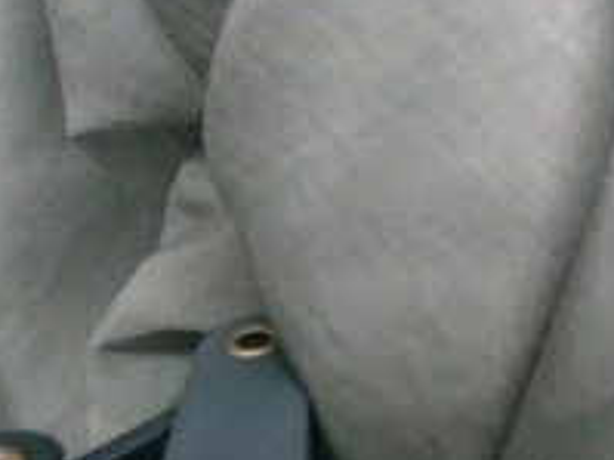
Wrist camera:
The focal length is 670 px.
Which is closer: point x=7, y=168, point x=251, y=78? I'd say point x=251, y=78.
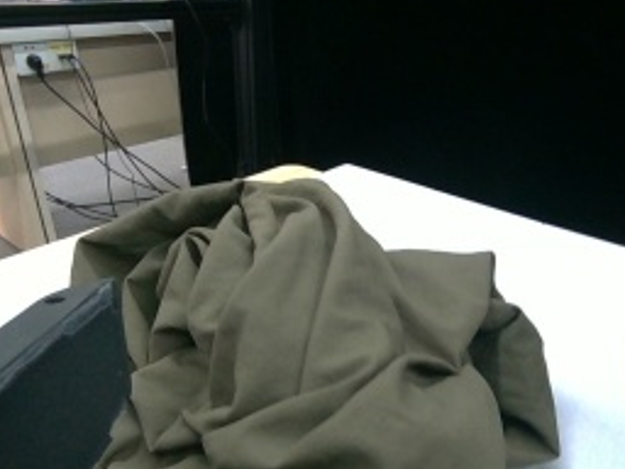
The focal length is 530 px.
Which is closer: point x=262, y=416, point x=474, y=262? I'd say point x=262, y=416.
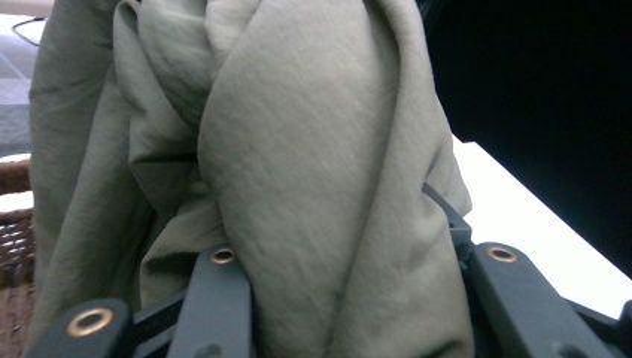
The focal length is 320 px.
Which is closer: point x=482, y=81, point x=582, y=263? I'd say point x=582, y=263.
